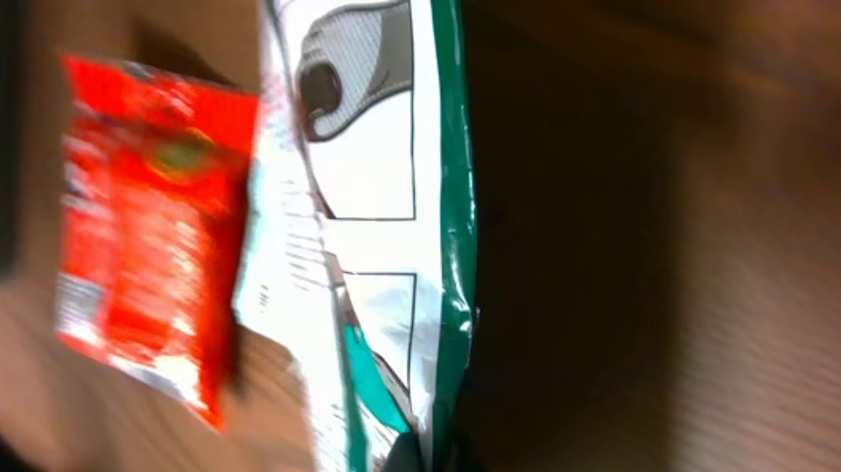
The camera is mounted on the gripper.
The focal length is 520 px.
Whats the length of the red snack packet
(Unit: cm) A rough figure will do. Digits only.
15
